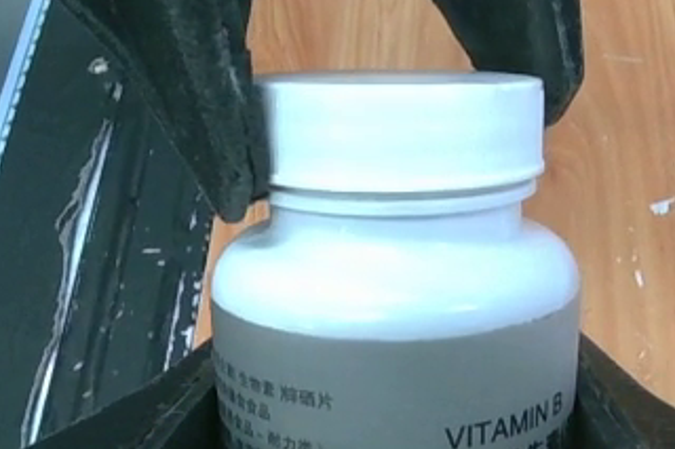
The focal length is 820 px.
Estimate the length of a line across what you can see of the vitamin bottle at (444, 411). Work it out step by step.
Actual size ≈ 4.5 cm
Edges: (220, 411), (572, 411)
Size in pixels = 572 − 220 = 352 px
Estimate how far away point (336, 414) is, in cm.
9.3
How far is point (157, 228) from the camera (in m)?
0.412
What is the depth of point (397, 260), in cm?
9.3
